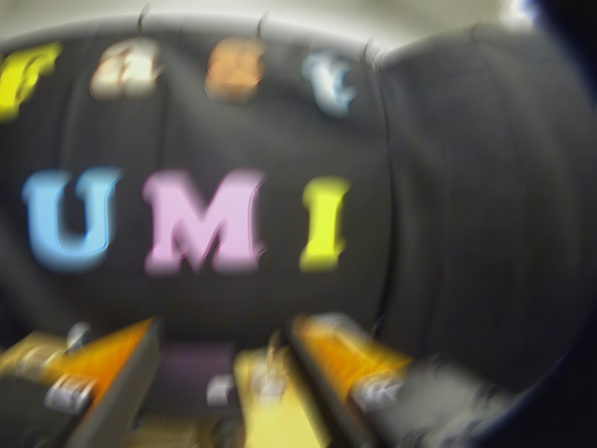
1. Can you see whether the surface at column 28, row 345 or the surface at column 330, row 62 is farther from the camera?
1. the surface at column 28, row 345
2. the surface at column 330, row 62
2
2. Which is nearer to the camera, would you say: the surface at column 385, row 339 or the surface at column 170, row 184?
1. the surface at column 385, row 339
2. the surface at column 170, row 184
2
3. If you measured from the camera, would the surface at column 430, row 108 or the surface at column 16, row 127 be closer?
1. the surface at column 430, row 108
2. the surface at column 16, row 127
2
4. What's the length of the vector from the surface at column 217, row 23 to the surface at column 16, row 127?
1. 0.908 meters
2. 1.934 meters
1
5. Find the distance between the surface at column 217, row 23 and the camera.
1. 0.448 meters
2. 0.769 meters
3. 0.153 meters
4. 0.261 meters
2
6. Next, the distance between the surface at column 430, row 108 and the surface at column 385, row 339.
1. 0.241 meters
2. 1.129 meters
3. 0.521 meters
2
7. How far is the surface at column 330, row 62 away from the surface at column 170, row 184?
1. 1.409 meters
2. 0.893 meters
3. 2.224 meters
2
